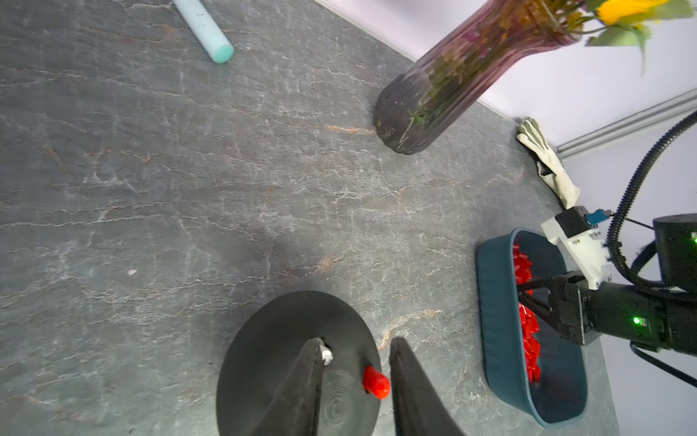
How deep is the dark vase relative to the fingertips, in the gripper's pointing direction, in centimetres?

20.1 cm.

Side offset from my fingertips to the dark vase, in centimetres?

Right by 14.3 cm.

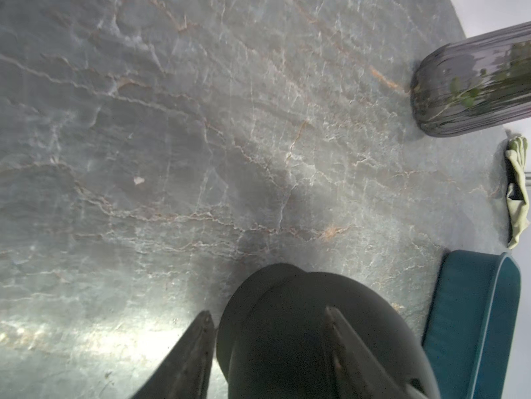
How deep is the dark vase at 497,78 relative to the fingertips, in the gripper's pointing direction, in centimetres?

18.9 cm.

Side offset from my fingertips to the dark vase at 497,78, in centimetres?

Right by 23.5 cm.

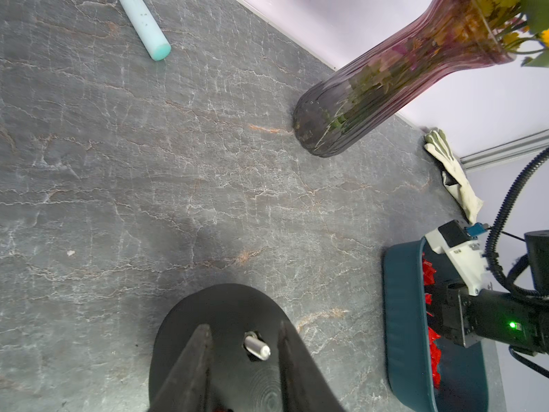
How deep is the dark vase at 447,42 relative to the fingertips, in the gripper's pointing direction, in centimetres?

18.9 cm.

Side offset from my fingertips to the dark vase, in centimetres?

Right by 18.8 cm.

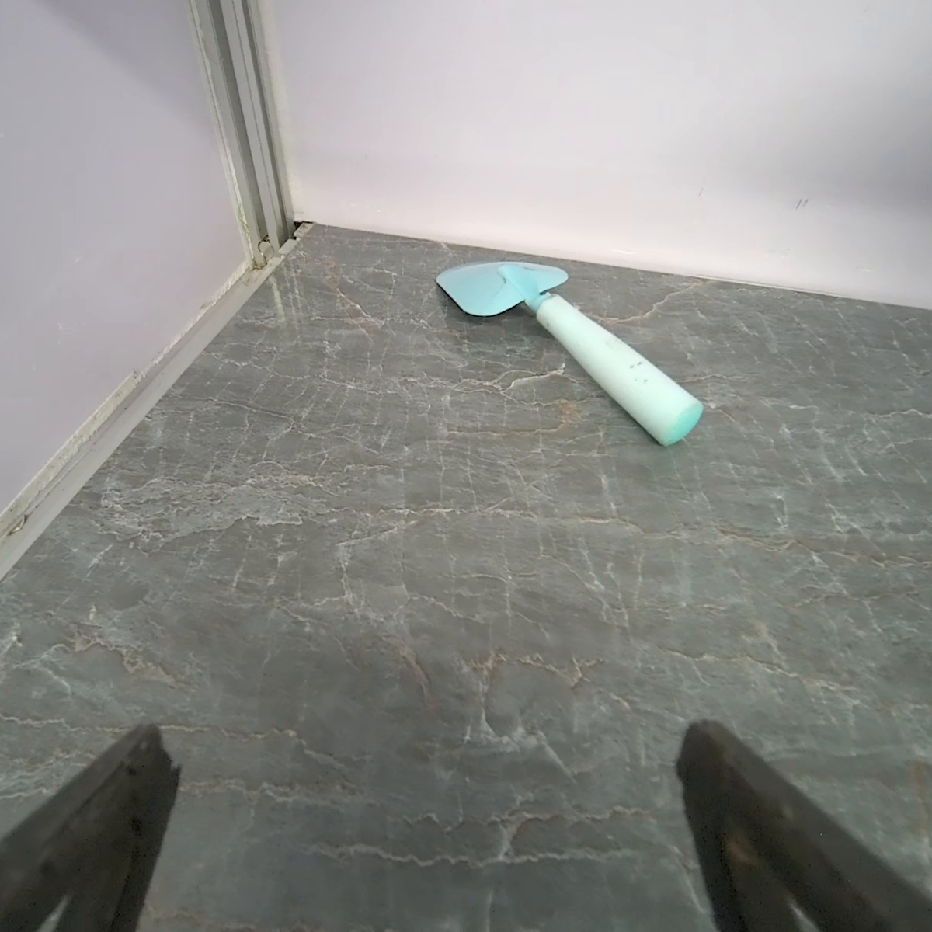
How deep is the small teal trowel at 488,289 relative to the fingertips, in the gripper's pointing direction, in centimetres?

26.5 cm.

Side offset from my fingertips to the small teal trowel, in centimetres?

Right by 4.5 cm.

